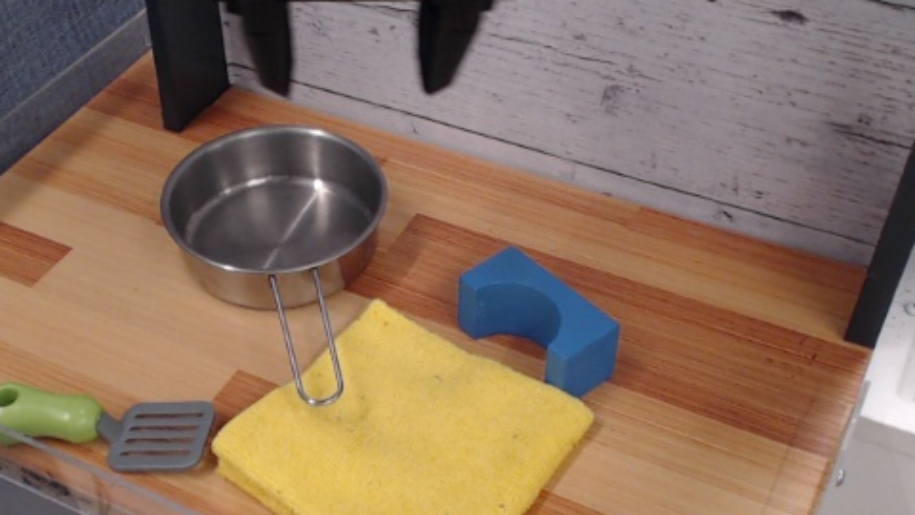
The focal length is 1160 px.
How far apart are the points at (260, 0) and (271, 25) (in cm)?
1.2
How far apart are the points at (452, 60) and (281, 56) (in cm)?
5.9
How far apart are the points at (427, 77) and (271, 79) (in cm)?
5.6
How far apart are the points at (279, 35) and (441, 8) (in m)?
0.054
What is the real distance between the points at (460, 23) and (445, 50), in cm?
1.4
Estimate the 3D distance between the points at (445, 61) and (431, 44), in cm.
0.8
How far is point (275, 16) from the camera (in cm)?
37.2
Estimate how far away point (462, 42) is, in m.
0.392
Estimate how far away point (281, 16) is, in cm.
37.2
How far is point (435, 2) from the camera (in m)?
0.378
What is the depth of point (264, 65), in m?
0.393
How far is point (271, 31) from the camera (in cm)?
37.8
